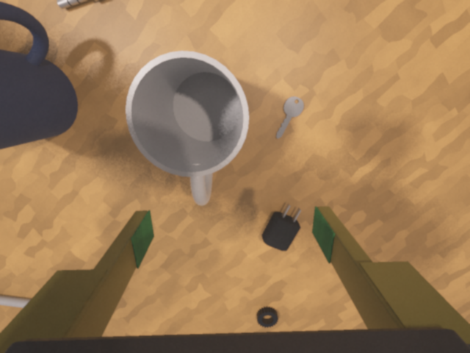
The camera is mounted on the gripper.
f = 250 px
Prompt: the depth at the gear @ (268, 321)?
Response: 12.5 in

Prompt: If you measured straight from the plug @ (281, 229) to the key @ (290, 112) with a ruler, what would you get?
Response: 4.6 in

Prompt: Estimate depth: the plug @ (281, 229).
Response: 10.0 in

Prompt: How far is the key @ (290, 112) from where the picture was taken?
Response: 9.2 in

